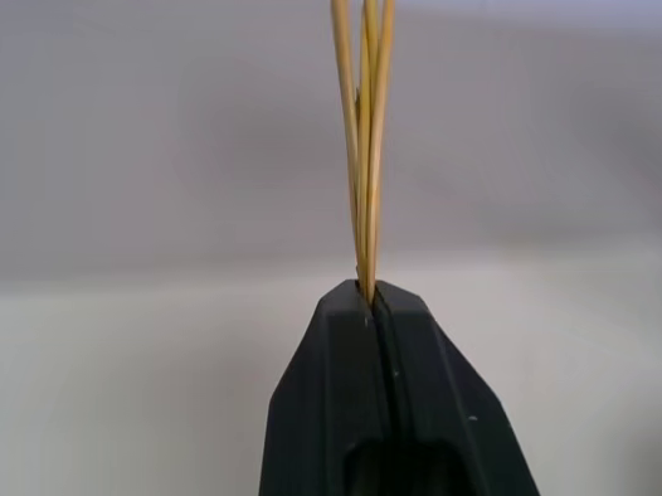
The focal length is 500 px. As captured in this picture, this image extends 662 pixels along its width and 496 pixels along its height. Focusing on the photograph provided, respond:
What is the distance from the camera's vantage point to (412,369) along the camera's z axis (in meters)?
0.067

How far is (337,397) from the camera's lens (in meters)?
0.063

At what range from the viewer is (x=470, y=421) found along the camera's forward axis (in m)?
0.062

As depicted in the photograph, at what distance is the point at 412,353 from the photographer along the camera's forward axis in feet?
0.228

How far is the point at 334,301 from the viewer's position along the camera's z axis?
3.26 inches

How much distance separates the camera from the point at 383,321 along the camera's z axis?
76mm

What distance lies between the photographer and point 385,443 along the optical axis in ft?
0.199
